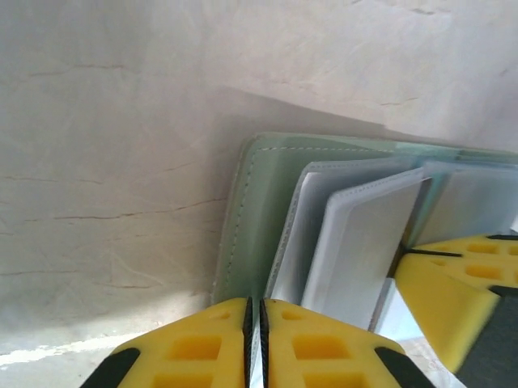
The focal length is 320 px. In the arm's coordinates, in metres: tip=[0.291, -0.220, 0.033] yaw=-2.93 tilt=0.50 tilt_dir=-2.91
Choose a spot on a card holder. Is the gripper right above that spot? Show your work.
Card holder: pixel (243, 212)
Spot straight below the gripper: (239, 290)
Error right in the image ≈ 0.003 m
Error up in the image ≈ 0.027 m
Image right, in the arm's axes = (cos(yaw), sin(yaw)) = (cos(-2.93), sin(-2.93)) = (-0.978, -0.210)
Image up, in the arm's axes = (-sin(yaw), cos(yaw)) = (0.210, -0.978)
Move = error right · image right + error up · image up = 0.003 · (-0.978, -0.210) + 0.027 · (0.210, -0.978) = (0.003, -0.027) m
Target = tip + move = (0.291, -0.220) + (0.003, -0.027) = (0.294, -0.247) m
Distance to move = √(0.003² + (-0.027)²) = 0.027 m
Lined up (within 0.02 m)? 0.027 ≥ 0.02, so no
